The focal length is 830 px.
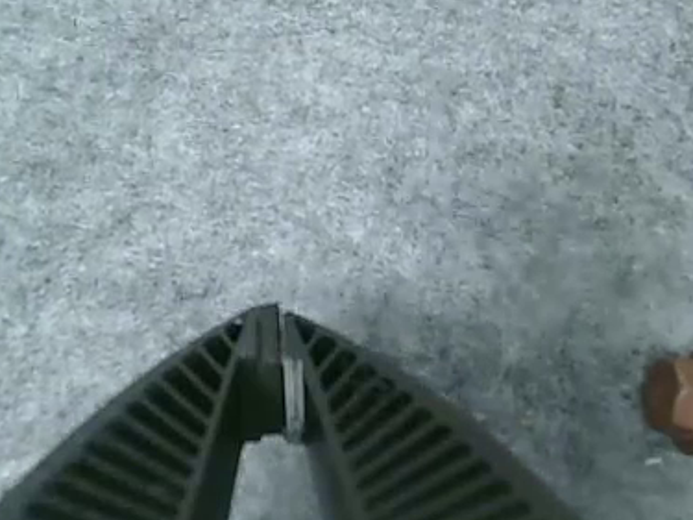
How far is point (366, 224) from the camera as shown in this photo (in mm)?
183

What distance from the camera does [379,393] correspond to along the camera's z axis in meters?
0.106

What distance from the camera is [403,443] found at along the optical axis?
3.74 inches

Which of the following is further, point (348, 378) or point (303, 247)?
point (303, 247)

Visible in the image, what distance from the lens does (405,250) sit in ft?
0.597

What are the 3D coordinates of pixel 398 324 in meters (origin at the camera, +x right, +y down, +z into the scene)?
(0.011, 0.013, 0.176)

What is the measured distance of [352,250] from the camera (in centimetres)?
18.1

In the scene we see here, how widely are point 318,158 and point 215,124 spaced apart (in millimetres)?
25

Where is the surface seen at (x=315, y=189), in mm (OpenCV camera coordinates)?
(-7, -16, 185)

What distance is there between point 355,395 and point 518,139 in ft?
0.350

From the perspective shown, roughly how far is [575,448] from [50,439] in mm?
102

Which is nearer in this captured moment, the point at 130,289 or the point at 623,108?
the point at 130,289

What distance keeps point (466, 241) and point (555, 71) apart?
0.170 ft

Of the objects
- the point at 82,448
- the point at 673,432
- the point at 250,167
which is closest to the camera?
the point at 82,448

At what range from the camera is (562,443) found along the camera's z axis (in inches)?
6.73

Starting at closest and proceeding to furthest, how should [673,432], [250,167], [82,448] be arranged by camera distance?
1. [82,448]
2. [673,432]
3. [250,167]

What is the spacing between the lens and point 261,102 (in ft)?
0.627

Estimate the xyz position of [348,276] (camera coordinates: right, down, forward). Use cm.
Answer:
(0.0, 0.4, 17.9)

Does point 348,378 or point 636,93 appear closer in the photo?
point 348,378

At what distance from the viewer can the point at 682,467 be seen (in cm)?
17.2

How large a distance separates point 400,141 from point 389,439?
0.347 ft

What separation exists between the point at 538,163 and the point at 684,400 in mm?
60

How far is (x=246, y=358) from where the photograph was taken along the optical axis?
11.3cm
